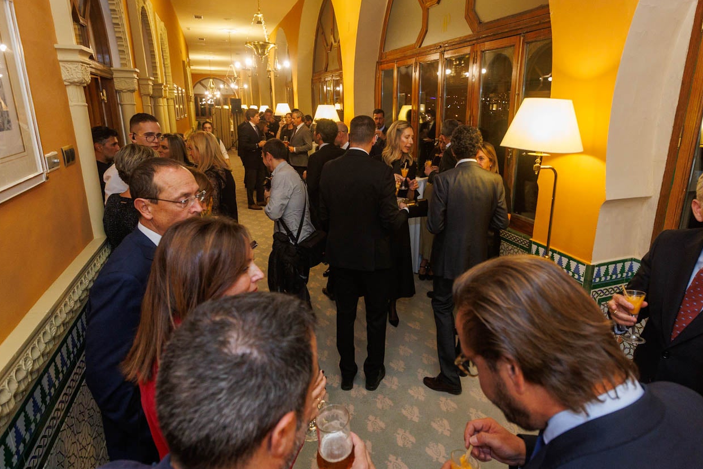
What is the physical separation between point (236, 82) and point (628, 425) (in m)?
21.0

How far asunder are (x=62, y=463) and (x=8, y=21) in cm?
185

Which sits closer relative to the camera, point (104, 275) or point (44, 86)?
point (104, 275)

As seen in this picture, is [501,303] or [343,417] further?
[343,417]

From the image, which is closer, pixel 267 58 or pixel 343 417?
pixel 343 417

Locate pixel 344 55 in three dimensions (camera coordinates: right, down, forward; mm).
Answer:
(-104, -3053, 6827)

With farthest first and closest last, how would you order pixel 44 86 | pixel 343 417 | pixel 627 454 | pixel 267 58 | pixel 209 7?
pixel 267 58
pixel 209 7
pixel 44 86
pixel 343 417
pixel 627 454

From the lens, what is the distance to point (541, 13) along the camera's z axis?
3.25m

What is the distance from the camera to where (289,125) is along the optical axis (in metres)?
9.11

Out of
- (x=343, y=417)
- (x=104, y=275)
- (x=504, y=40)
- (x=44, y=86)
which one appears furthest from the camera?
(x=504, y=40)

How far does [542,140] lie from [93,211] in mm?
2870

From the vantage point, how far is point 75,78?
2399 millimetres

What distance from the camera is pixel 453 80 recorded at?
15.5ft

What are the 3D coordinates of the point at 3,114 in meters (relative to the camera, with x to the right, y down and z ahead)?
(-1.35, -0.47, 1.67)

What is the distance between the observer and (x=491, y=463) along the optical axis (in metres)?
2.31

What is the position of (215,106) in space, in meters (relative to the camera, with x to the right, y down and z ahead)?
(-6.98, -6.69, 21.40)

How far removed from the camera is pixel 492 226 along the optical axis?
112 inches

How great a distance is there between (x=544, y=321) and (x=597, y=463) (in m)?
0.27

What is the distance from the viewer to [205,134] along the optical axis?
349 centimetres

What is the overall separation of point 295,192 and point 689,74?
2.77 meters

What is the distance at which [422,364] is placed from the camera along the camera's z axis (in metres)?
3.22

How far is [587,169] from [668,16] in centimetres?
99

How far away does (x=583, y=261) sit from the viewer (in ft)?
9.27
